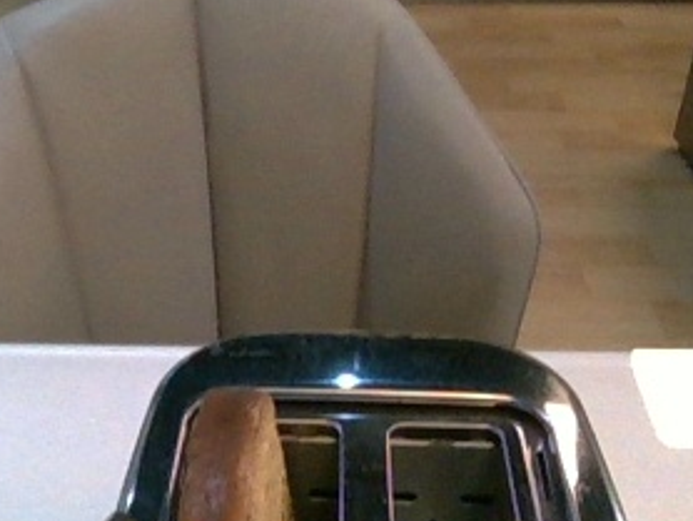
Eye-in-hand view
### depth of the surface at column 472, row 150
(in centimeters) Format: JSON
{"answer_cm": 82.2}

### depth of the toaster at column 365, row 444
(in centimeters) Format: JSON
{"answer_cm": 32.3}

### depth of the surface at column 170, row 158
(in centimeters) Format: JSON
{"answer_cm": 83.9}

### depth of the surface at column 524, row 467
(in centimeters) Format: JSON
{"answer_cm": 32.0}

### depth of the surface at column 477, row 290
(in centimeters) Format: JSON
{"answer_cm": 82.7}

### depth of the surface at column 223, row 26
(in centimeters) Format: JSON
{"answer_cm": 83.4}

